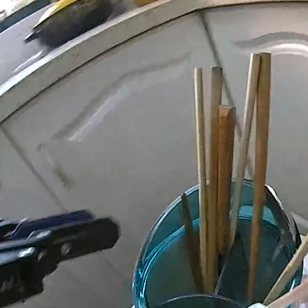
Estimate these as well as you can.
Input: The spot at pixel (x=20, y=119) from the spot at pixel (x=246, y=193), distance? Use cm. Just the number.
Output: 45.0
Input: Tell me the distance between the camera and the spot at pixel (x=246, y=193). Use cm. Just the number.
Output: 21.9
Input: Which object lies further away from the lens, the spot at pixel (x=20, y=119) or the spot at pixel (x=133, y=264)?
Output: spot at pixel (x=133, y=264)
